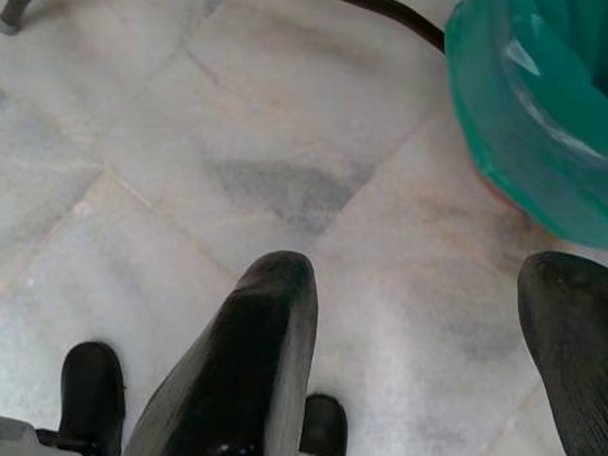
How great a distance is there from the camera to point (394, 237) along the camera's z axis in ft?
2.18

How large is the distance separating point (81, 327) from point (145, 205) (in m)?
0.17

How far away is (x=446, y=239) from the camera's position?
0.66 m

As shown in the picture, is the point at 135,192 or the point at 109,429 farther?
the point at 135,192

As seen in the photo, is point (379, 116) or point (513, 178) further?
point (379, 116)

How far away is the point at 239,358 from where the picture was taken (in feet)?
0.20

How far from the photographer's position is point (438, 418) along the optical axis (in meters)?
0.61

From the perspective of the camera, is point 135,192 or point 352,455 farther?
point 135,192

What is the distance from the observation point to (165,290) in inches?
26.58

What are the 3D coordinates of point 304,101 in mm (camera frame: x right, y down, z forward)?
(2, -170, 714)

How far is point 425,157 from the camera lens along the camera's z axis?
68.2 cm

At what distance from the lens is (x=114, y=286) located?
2.236 feet

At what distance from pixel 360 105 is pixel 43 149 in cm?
42.6

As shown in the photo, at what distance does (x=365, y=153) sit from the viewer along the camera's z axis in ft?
2.27

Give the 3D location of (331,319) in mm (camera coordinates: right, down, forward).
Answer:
(36, 113, 651)

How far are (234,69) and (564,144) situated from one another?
473 millimetres

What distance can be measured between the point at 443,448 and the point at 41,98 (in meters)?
0.69

